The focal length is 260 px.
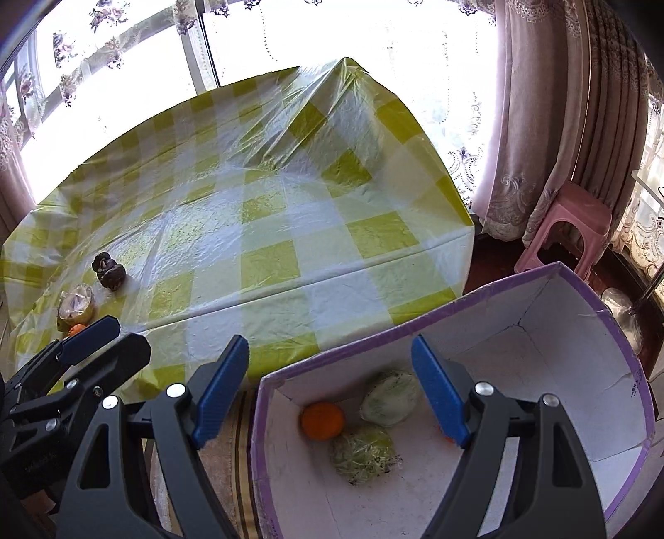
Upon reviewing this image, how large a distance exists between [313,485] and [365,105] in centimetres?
41.8

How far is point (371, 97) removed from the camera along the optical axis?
25.4 cm

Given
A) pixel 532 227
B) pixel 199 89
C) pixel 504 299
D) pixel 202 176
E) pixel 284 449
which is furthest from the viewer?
pixel 532 227

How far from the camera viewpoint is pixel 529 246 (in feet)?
2.886

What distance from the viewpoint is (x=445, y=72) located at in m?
0.577

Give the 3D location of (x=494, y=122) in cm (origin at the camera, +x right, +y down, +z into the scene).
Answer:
(61.2, -56.4, 68.6)

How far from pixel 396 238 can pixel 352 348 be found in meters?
0.120

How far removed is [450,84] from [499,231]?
0.656m

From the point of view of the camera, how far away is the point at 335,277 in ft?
0.718

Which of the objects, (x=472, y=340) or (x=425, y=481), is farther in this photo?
(x=472, y=340)

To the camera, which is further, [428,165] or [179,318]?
[428,165]

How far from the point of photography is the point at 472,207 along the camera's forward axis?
1048mm

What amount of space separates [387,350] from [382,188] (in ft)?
0.606

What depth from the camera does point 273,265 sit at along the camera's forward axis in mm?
240

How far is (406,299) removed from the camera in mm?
194

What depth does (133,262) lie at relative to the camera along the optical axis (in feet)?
0.950

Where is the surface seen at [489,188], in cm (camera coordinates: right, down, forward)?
(66.8, -35.8, 88.4)

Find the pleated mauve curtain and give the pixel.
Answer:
(552,112)
